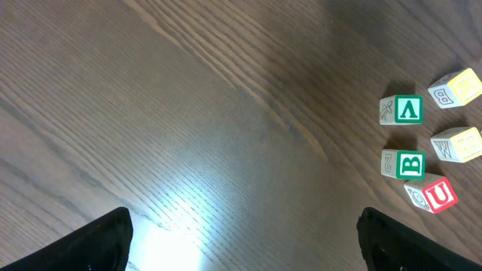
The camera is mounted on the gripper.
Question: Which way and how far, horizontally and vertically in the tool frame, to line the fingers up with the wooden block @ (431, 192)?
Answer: Right by 7.9 in / down by 3.7 in

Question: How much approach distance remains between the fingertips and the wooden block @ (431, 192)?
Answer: 5.3 in

